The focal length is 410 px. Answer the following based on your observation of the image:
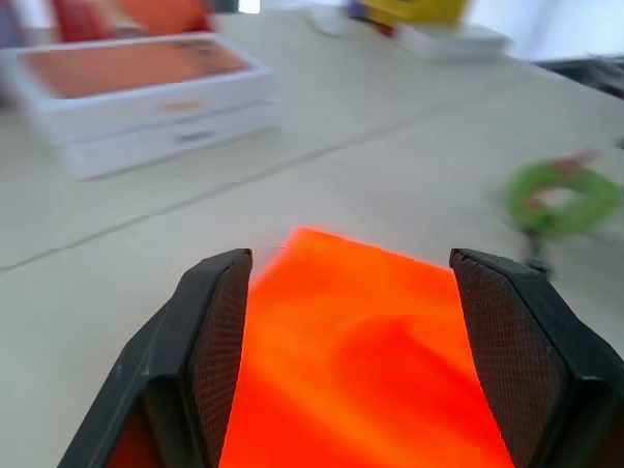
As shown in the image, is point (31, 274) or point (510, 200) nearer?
point (31, 274)

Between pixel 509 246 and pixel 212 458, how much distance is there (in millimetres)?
273

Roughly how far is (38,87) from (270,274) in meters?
0.22

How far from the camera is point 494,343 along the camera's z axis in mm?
80

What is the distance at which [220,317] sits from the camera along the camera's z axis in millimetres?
75

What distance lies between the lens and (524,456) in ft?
0.23

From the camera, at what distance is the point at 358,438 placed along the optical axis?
0.543ft

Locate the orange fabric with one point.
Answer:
[366,367]

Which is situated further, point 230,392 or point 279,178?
point 279,178

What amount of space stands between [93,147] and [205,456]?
28.1 cm

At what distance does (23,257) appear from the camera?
0.23m

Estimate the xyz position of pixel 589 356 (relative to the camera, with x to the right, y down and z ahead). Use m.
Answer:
(0.041, 0.018, 0.060)

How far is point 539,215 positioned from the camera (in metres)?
0.31

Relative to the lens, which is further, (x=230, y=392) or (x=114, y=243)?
(x=114, y=243)

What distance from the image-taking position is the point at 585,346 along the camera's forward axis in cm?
6.2

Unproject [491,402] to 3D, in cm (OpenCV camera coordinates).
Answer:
(3.6, 3.4, 8.2)

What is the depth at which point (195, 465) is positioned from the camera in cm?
6.7

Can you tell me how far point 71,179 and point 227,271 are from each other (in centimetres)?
26.3
